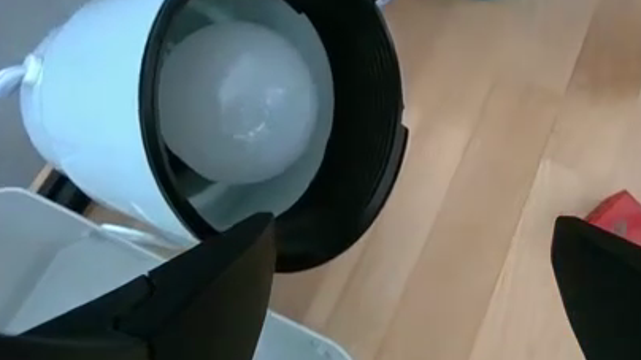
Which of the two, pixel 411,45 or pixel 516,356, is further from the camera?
Pixel 411,45
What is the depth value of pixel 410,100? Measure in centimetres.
33.6 cm
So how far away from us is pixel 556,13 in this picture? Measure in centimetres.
35.1 cm
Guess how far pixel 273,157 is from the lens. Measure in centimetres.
19.0 cm
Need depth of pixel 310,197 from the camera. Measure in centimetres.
21.9 cm
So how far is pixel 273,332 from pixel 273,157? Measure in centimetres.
14.1 cm
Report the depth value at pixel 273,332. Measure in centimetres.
29.6 cm
